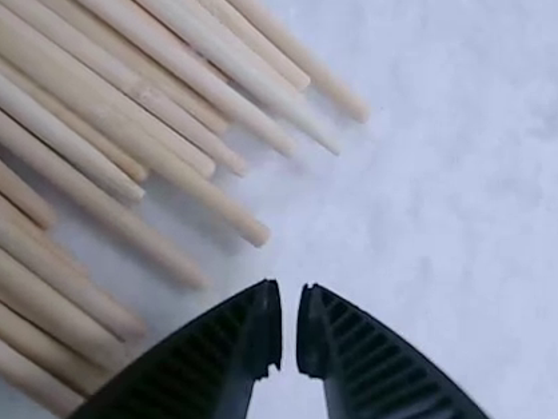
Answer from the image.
The distance between the lens and the point at (138, 296) is 14.2 cm.
The distance between the lens and the point at (14, 106) is 13.2 cm.
The distance between the lens and the point at (321, 72) is 15.4 cm.
The distance between the lens and the point at (362, 362) is 10.2 cm.
